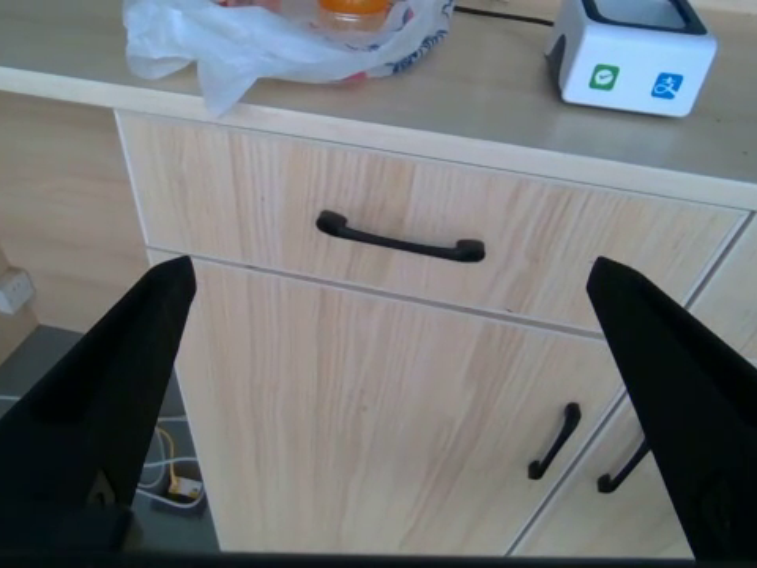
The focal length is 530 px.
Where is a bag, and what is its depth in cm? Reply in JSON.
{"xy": [248, 44], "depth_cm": 34.6}
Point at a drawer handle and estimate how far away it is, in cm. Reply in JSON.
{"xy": [331, 223], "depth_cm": 41.0}
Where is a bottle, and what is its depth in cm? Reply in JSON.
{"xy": [360, 22], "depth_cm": 49.6}
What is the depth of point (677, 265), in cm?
38.5
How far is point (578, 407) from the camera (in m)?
0.506
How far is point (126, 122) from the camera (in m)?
0.398
